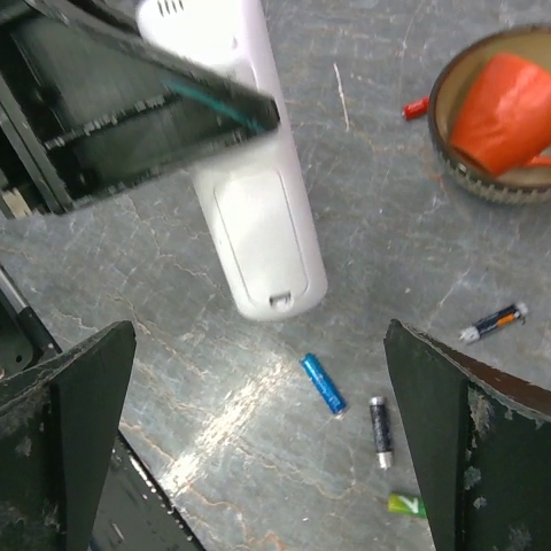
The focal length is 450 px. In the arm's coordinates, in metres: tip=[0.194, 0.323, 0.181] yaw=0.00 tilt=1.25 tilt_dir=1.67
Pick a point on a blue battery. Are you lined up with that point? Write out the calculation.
Blue battery: pixel (320, 379)
Spot straight below the gripper: (327, 384)
Error right in the picture ≈ -0.004 m
Error up in the picture ≈ 0.003 m
Picture right, in the arm's axes = (cos(yaw), sin(yaw)) = (cos(0.00), sin(0.00)) = (1.000, 0.000)
Picture up, in the arm's axes = (-sin(yaw), cos(yaw)) = (0.000, 1.000)
Move = error right × picture right + error up × picture up = -0.004 × (1.000, 0.000) + 0.003 × (0.000, 1.000) = (-0.004, 0.003) m
Target = tip + move = (0.194, 0.323) + (-0.004, 0.003) = (0.190, 0.326) m
Length of the move = √((-0.004)² + 0.003²) = 0.005 m
Lined up (within 0.02 m)? 0.005 < 0.02, so yes
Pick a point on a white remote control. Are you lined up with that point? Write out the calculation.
White remote control: pixel (249, 186)
Spot straight below the gripper: (327, 384)
Error right in the picture ≈ -0.005 m
Error up in the picture ≈ 0.060 m
Picture right, in the arm's axes = (cos(yaw), sin(yaw)) = (cos(0.00), sin(0.00)) = (1.000, 0.000)
Picture up, in the arm's axes = (-sin(yaw), cos(yaw)) = (0.000, 1.000)
Move = error right × picture right + error up × picture up = -0.005 × (1.000, 0.000) + 0.060 × (0.000, 1.000) = (-0.005, 0.060) m
Target = tip + move = (0.194, 0.323) + (-0.005, 0.060) = (0.189, 0.383) m
Length of the move = √((-0.005)² + 0.060²) = 0.060 m
Lined up (within 0.02 m)? 0.060 ≥ 0.02, so no
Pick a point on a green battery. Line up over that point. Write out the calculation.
Green battery: pixel (402, 504)
Spot straight below the gripper: (327, 384)
Error right in the picture ≈ 0.040 m
Error up in the picture ≈ -0.071 m
Picture right, in the arm's axes = (cos(yaw), sin(yaw)) = (cos(0.00), sin(0.00)) = (1.000, 0.000)
Picture up, in the arm's axes = (-sin(yaw), cos(yaw)) = (0.000, 1.000)
Move = error right × picture right + error up × picture up = 0.040 × (1.000, 0.000) + (-0.071) × (0.000, 1.000) = (0.040, -0.071) m
Target = tip + move = (0.194, 0.323) + (0.040, -0.071) = (0.234, 0.252) m
Length of the move = √(0.040² + (-0.071)²) = 0.081 m
Lined up to begin with (within 0.02 m)? 0.081 ≥ 0.02, so no
